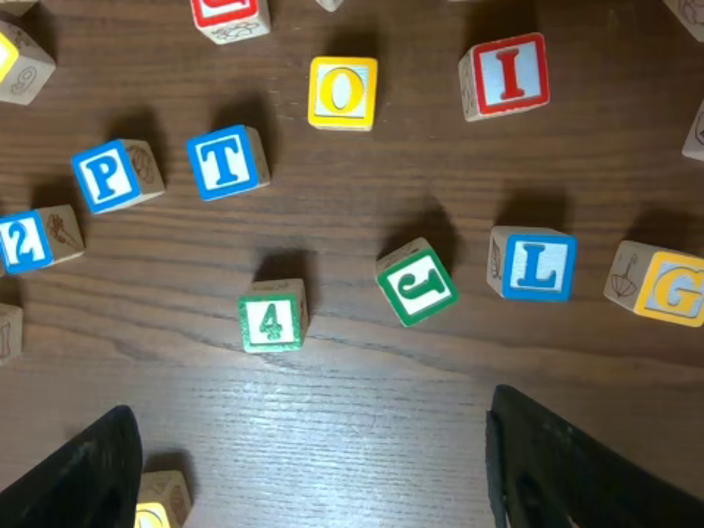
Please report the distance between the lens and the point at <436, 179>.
24.9 centimeters.
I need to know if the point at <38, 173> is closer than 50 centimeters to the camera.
Yes
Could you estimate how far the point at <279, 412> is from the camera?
28.0 centimeters from the camera.
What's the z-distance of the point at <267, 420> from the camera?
That's 28.1 centimeters.
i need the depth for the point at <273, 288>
It's about 24.5 centimeters away.
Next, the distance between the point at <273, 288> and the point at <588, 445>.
Around 18.9 centimeters.
